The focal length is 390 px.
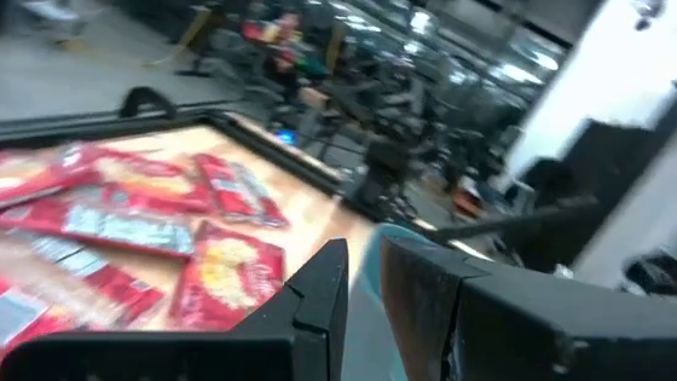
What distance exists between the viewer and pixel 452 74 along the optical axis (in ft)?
11.04

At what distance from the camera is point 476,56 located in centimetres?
331.2

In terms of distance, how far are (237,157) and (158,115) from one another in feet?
0.52

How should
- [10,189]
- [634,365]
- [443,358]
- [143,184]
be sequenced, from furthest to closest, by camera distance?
[143,184] → [10,189] → [443,358] → [634,365]

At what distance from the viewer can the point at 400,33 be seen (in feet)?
11.25

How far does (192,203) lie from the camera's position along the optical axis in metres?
0.49

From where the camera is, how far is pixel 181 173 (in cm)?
55.1

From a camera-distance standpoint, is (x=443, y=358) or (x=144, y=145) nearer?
(x=443, y=358)

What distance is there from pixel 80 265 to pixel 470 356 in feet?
1.14

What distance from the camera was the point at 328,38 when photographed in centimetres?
355.3

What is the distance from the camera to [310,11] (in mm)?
3548

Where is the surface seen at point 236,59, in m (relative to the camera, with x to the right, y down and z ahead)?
(-1.004, -1.277, 3.773)

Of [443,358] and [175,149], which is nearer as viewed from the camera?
[443,358]

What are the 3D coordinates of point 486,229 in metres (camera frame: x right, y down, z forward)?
(0.287, 0.075, 0.772)

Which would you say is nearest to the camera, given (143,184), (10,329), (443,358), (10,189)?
(443,358)

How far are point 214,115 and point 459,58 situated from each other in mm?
2981

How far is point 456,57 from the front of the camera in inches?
131.98

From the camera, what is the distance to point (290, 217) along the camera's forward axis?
0.63m

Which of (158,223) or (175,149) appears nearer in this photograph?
(158,223)

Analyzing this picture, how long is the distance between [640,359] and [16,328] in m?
0.32

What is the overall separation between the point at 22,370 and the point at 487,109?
11.742 feet

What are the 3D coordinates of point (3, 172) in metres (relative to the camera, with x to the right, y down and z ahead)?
(-0.320, -0.017, 0.357)

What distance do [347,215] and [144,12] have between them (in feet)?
13.91
